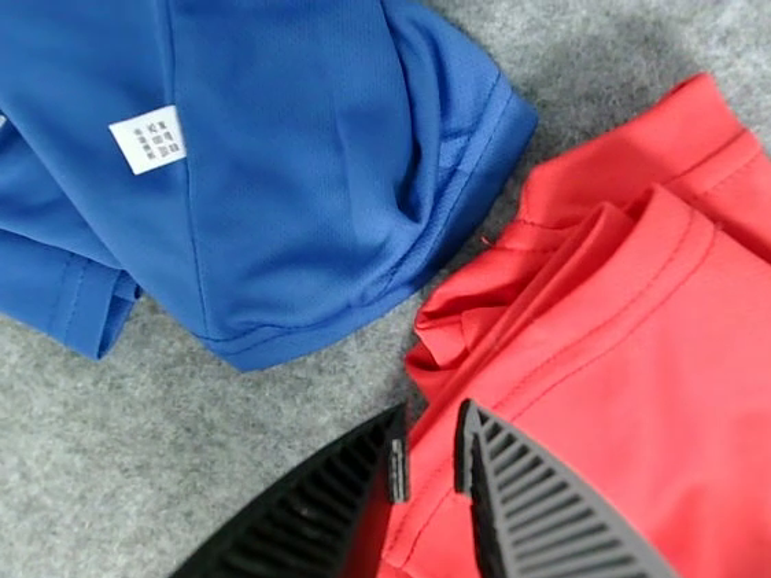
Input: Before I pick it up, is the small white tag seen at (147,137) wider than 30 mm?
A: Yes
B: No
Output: B
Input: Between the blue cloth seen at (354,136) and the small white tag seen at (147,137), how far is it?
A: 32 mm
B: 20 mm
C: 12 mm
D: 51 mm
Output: D
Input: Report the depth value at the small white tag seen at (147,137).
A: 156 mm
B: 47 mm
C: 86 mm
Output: A
